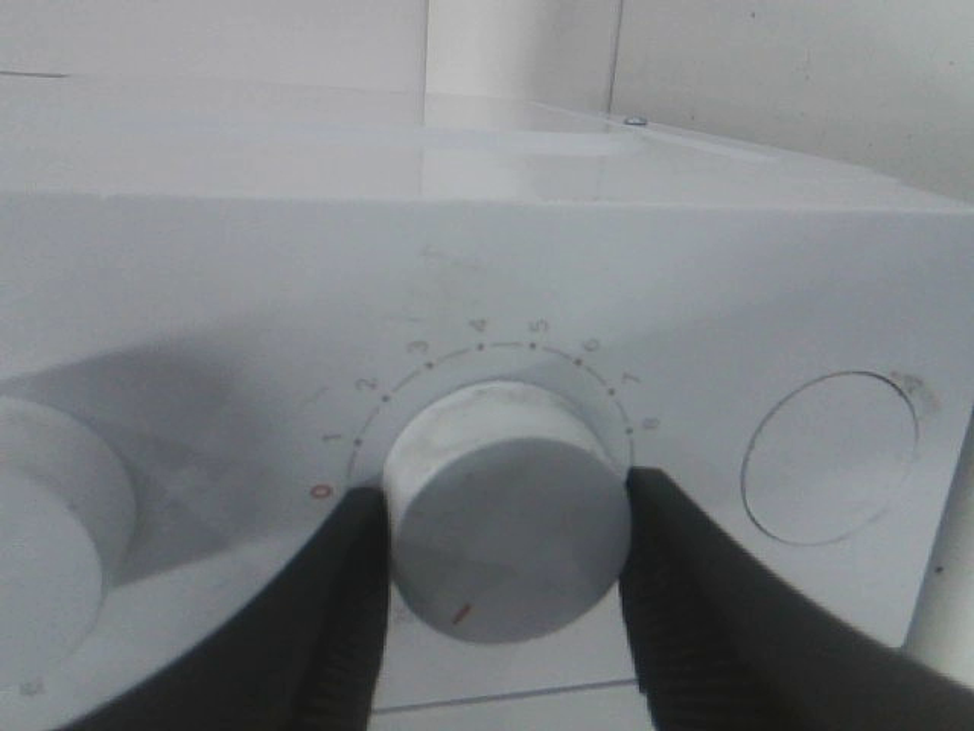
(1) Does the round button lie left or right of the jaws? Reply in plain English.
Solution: Right, I think.
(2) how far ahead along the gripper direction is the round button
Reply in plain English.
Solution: That'd be 2 centimeters.
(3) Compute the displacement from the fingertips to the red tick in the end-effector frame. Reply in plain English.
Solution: The fingertips need to go 0 centimeters to the left, 1 centimeter down and 1 centimeter back.
